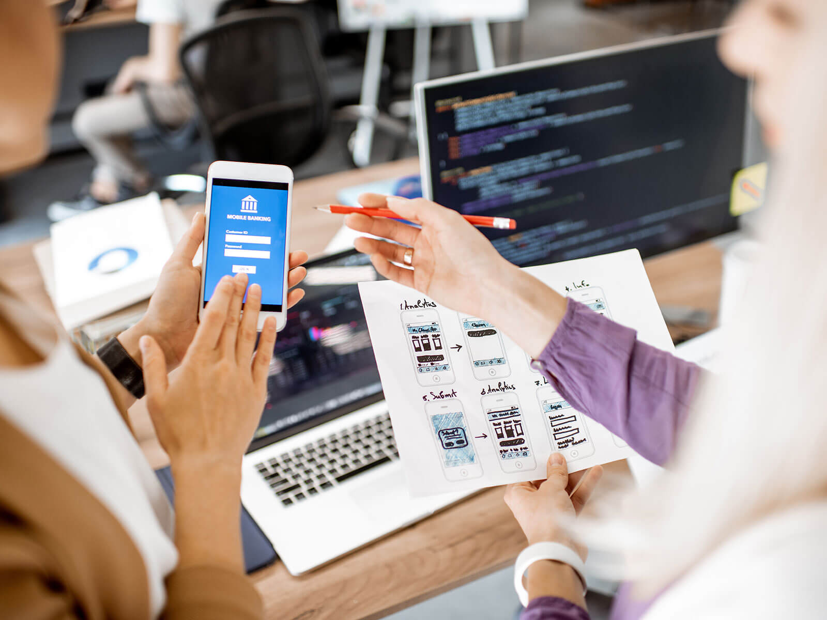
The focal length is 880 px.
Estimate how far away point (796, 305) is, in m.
0.559
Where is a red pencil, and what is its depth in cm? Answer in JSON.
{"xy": [397, 216], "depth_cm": 77.9}
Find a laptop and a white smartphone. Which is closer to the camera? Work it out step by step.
Laptop: pixel (328, 432), depth ≈ 92.4 cm
White smartphone: pixel (248, 232), depth ≈ 80.1 cm
Depths: 80.1 < 92.4
Closer to the camera: white smartphone
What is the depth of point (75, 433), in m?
0.542
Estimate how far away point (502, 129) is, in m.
0.904
